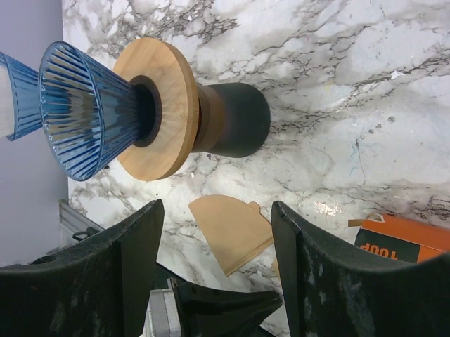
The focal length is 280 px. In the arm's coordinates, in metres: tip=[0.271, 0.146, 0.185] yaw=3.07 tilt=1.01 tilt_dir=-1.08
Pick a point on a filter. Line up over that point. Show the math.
Filter: at (19, 101)
Where the gripper would land: (332, 179)
Error right in the image ≈ -0.240 m
Error up in the image ≈ 0.083 m
Image right, in the arm's axes = (cos(yaw), sin(yaw)) = (cos(3.07), sin(3.07)) = (-0.997, 0.072)
Image up, in the arm's axes = (-sin(yaw), cos(yaw)) = (-0.072, -0.997)
Move = error right × image right + error up × image up = -0.240 × (-0.997, 0.072) + 0.083 × (-0.072, -0.997) = (0.233, -0.100) m
Goal = tip + move = (0.271, 0.146) + (0.233, -0.100) = (0.504, 0.046) m
Distance to move = √(0.233² + (-0.100)²) = 0.254 m
Lined up already (within 0.02 m)? 0.254 ≥ 0.02, so no
